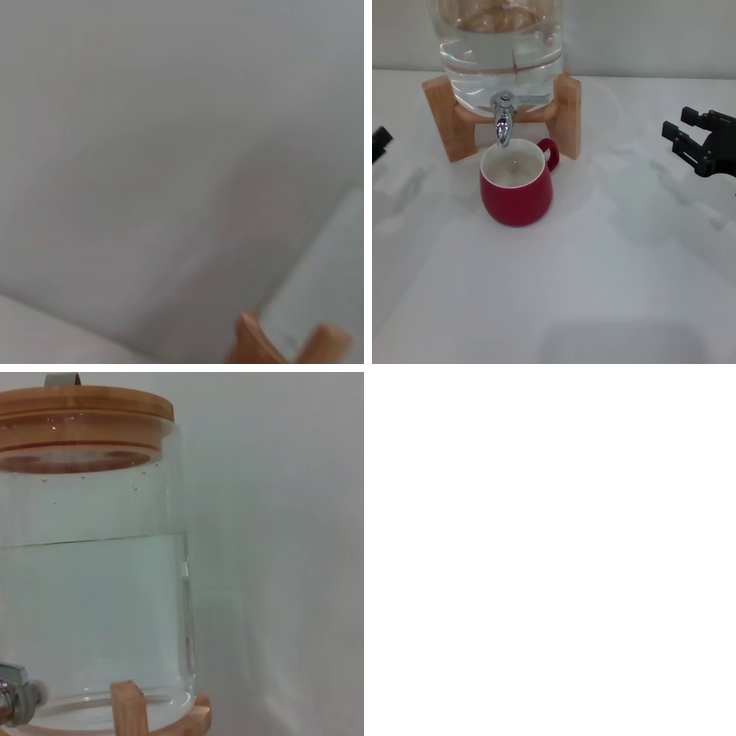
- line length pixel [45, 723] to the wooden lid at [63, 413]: 19.7 centimetres.
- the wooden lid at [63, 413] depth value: 30.1 centimetres.
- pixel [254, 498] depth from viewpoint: 44.3 centimetres.
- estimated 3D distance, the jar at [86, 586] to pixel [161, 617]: 5.4 centimetres.
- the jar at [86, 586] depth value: 31.9 centimetres.
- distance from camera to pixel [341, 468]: 39.1 centimetres.
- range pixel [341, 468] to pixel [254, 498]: 7.8 centimetres.
